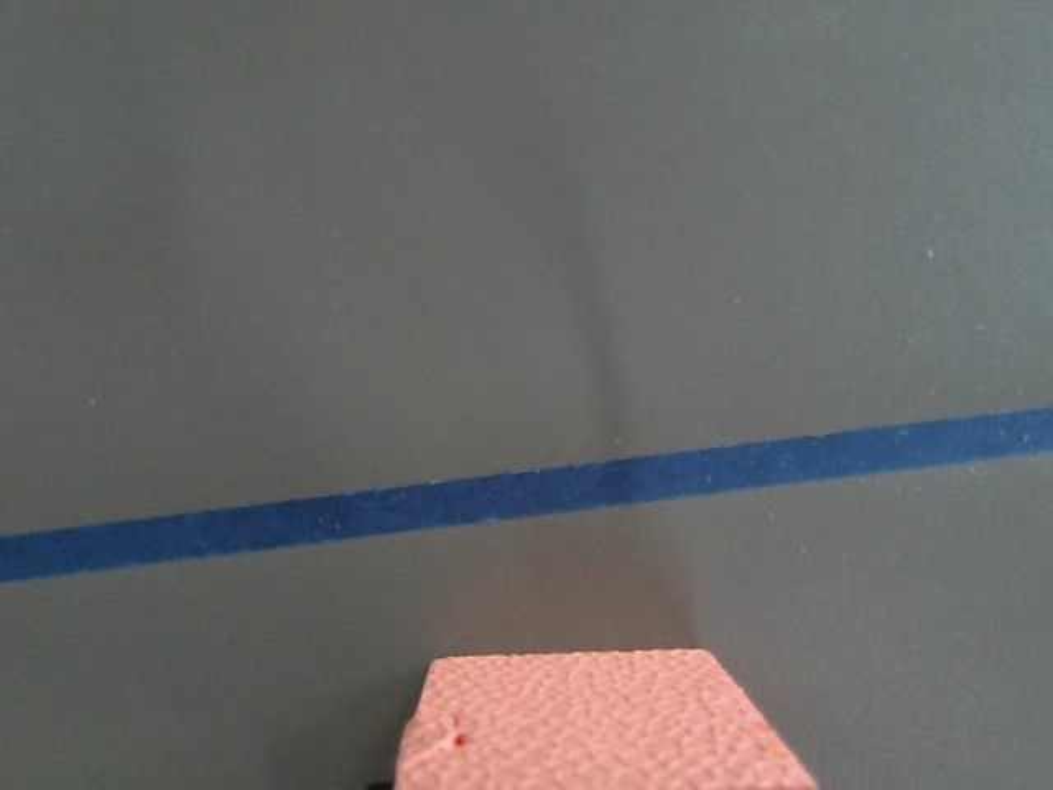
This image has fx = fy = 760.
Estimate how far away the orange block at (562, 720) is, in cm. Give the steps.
Actual span ~ 5.9 cm
Edges: (412, 720), (764, 720)
Apparent span = 764 - 412 = 352 px
Distance = focal length * actual span / apparent span = 760 * 5.9 / 352 = 12.7 cm
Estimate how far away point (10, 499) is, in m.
0.161
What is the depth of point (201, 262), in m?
0.162
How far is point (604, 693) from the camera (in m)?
0.140
